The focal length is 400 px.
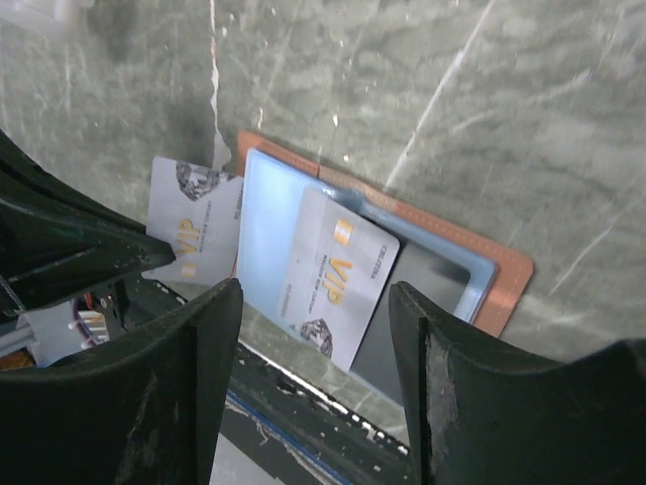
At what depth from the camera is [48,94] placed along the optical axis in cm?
35.1

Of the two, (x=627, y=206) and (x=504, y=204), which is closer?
(x=627, y=206)

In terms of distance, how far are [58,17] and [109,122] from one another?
0.267 feet

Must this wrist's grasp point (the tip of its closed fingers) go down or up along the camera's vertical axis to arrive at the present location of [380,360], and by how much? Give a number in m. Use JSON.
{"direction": "down", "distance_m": 0.042}

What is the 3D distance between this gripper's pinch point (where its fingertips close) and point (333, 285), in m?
0.05

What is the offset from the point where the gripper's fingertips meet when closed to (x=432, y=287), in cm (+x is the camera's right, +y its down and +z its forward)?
(4.5, 0.3, 1.5)

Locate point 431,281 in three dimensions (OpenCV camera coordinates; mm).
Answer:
(42, 17, 164)

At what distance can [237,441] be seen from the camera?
1.070ft

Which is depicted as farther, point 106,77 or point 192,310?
point 106,77

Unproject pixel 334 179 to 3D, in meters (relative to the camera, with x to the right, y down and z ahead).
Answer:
(0.002, -0.029, 0.191)

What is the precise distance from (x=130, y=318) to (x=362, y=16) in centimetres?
35.1

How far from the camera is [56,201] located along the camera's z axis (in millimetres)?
204

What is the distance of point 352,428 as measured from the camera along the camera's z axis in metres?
0.24

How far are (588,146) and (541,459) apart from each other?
112 millimetres

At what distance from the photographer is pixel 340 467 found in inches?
10.13

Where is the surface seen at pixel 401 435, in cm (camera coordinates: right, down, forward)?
(3.9, 10.8, 21.8)

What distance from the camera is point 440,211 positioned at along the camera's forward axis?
0.536 feet

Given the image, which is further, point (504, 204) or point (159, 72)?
point (159, 72)

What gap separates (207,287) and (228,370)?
175 millimetres

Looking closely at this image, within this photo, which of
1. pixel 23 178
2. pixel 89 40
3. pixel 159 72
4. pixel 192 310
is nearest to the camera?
pixel 192 310

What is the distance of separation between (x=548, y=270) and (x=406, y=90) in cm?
8.7

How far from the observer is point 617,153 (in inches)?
4.81

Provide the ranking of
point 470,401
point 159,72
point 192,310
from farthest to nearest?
point 159,72
point 192,310
point 470,401

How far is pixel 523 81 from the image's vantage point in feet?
0.43

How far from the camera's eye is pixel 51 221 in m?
0.20

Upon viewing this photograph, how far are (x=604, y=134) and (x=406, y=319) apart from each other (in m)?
0.09

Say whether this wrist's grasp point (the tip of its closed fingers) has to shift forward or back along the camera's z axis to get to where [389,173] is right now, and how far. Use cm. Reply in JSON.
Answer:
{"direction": "forward", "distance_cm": 2.3}
